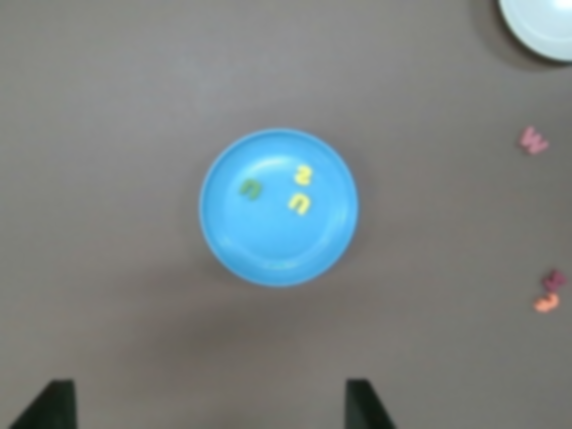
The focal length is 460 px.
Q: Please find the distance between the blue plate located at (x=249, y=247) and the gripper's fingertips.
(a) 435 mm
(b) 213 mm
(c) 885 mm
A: a
